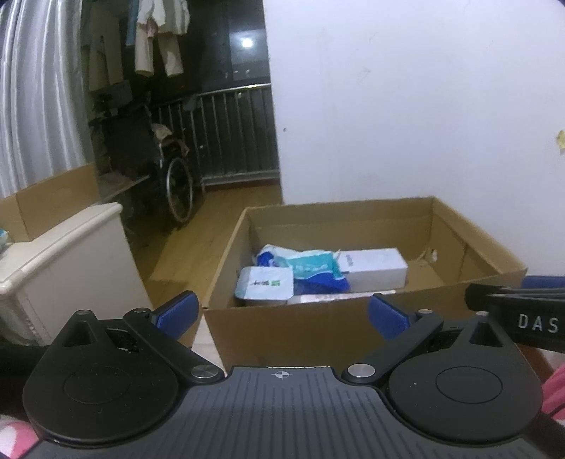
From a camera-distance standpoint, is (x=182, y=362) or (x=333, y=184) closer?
(x=182, y=362)

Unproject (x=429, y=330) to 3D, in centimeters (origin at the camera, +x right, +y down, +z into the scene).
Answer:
(4.9, 3.0, 8.2)

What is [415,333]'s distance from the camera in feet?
0.270

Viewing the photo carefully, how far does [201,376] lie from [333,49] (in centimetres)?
127.9

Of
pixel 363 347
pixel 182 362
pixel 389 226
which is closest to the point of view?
pixel 182 362

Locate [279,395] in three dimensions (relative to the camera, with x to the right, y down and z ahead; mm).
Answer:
(-3, 35, 57)

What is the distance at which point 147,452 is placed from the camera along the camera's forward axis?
0.035 metres

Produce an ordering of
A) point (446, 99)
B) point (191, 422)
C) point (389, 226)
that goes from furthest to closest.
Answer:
point (446, 99)
point (389, 226)
point (191, 422)

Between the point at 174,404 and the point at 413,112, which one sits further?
the point at 413,112

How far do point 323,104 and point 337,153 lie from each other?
23.8 centimetres

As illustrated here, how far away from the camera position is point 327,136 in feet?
3.735

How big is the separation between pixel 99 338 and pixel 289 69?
1278 mm

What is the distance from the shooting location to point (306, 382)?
0.061m

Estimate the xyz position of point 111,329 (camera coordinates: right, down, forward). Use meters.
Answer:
(-0.067, 0.031, 0.079)

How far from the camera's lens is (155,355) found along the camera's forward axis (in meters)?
0.070

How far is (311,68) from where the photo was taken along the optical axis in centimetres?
100.3

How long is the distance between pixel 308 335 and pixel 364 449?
0.164 metres

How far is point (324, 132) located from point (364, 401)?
1.222 meters

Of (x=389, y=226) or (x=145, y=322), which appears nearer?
(x=145, y=322)

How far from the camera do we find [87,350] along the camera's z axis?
6.1 centimetres

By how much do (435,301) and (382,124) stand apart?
3.591ft

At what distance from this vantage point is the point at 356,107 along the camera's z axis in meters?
1.050

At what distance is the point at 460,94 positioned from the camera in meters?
0.901
